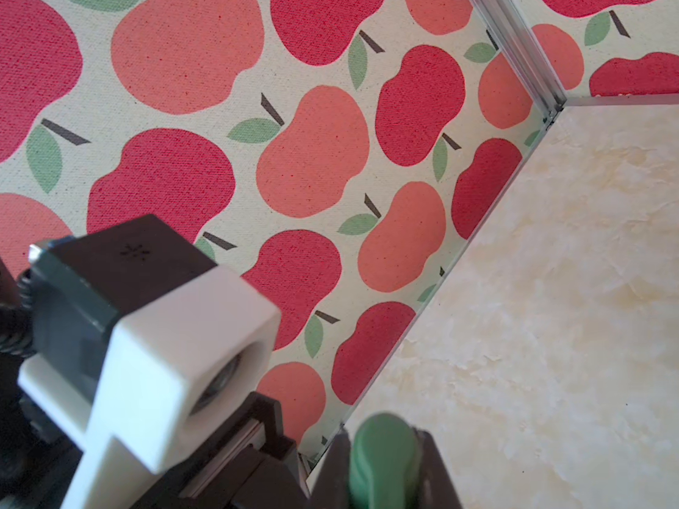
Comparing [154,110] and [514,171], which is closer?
[154,110]

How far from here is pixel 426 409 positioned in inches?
21.64

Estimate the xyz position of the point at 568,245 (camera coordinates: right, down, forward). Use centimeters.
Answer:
(30.1, -1.1, 50.8)

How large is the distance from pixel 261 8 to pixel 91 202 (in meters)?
0.302

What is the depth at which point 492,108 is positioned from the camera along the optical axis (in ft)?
2.231

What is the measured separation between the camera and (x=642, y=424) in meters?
0.358

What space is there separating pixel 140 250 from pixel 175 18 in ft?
1.584

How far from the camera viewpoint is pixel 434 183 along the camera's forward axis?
674mm

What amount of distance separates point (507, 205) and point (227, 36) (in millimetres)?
464

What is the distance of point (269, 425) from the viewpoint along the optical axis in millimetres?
172

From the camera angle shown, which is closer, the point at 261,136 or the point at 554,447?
the point at 554,447

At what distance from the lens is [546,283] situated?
506mm

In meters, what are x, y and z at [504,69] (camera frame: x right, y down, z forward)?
(0.291, -0.305, 0.670)

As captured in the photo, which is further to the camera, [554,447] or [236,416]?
[554,447]

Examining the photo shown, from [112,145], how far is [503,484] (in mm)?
556

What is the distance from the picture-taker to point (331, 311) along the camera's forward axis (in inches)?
26.12

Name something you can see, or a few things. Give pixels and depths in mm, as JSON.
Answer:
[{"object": "dark green cap", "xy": [380, 481], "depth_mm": 73}]

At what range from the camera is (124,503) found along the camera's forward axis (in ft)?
0.417
